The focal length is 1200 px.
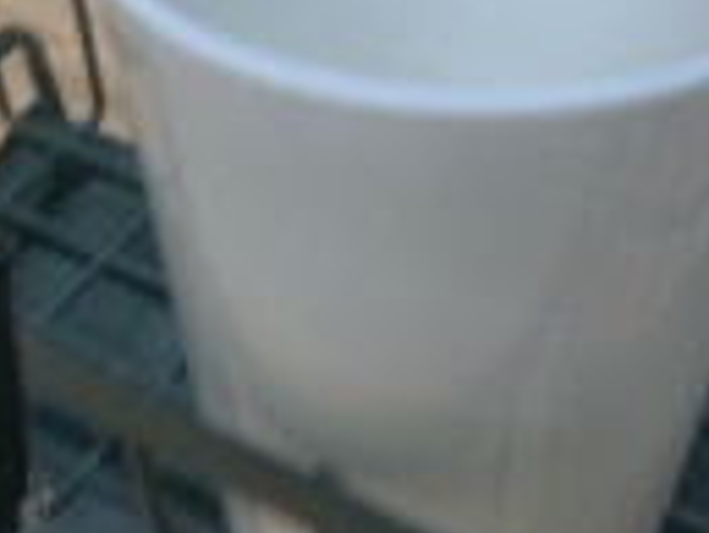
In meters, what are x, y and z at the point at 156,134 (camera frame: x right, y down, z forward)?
(-0.018, -0.012, 0.108)

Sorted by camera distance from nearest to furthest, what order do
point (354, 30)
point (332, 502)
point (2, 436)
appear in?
point (2, 436), point (332, 502), point (354, 30)

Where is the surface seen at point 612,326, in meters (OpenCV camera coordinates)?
(0.024, 0.005, 0.108)

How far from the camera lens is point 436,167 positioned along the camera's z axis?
0.301 feet

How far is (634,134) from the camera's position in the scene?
3.57 inches

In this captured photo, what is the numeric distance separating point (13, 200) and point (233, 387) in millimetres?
131

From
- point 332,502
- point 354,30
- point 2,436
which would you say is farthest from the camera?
point 354,30

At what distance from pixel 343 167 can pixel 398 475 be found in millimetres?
43

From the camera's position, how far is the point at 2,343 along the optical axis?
88mm

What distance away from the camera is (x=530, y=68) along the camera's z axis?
0.510 feet

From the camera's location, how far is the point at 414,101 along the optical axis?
8.7 cm

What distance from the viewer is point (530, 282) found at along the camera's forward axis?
3.98 inches

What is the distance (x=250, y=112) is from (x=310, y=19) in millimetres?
59

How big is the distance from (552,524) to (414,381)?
3.1 cm

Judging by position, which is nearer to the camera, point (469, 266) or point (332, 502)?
point (469, 266)

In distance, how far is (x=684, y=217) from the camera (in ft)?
0.332

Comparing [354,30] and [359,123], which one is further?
[354,30]

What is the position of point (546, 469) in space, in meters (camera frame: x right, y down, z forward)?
(0.020, 0.021, 0.123)

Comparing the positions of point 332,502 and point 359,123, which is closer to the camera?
point 359,123

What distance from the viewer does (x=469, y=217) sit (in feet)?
0.312

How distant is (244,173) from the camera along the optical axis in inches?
3.94

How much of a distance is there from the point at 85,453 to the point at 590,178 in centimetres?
15.1
